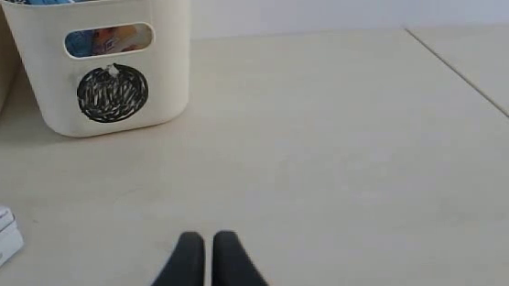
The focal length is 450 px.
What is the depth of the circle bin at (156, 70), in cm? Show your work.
Physical size ≈ 15.7 cm
Edge pixels: (15, 38), (189, 38)
Size in pixels = 189 - 15 = 174 px
Distance = focal length * physical size / size in pixels = 450 * 15.7 / 174 = 40.6 cm
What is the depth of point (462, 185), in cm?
40.0
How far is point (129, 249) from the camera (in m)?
0.348
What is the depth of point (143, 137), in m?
0.468
